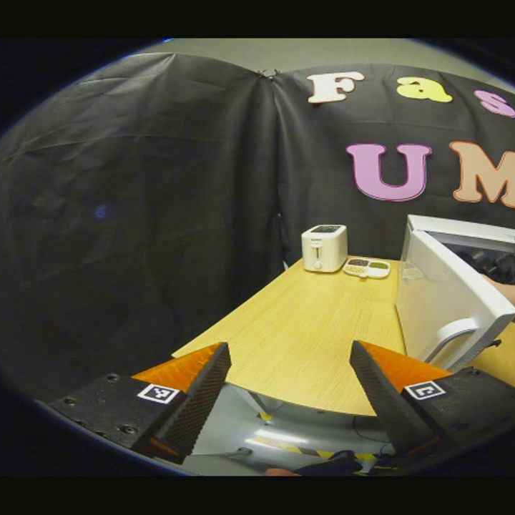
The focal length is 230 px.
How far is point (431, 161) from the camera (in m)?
0.595
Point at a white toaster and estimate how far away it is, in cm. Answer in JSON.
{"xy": [323, 247], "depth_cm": 72.8}
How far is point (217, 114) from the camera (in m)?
0.618
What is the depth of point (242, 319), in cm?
53.0
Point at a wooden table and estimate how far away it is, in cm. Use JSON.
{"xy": [302, 336], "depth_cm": 45.4}
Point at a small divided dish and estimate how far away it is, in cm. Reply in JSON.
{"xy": [366, 269], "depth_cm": 77.0}
